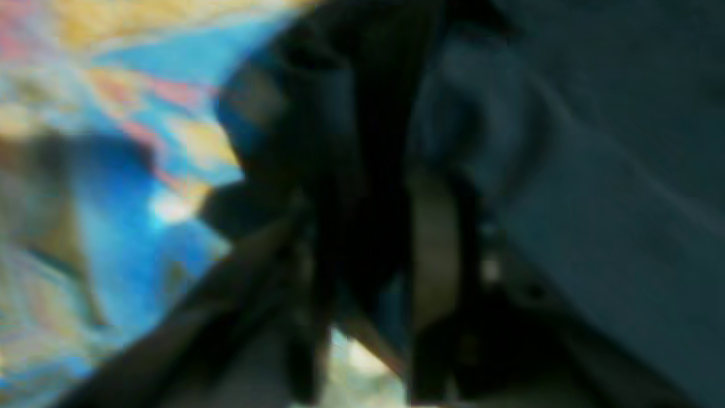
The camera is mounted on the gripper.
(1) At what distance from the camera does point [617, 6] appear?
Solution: The distance from the camera to point [617, 6] comes out to 0.161 metres.
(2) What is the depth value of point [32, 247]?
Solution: Point [32, 247] lies at roughly 0.141 metres from the camera.
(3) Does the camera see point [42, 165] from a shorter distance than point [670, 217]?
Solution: Yes.
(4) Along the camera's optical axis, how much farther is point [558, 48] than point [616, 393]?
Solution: In this image, point [558, 48] is behind point [616, 393] by roughly 0.098 metres.
